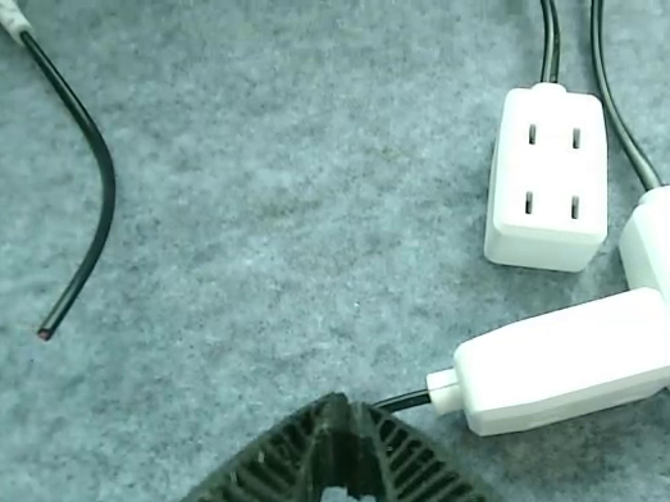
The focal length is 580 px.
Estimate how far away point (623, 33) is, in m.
0.20
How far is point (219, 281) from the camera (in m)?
0.17
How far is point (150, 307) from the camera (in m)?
0.17
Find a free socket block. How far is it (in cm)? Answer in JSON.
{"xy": [543, 179], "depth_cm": 15.3}
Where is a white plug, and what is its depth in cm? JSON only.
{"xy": [568, 366], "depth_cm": 12.8}
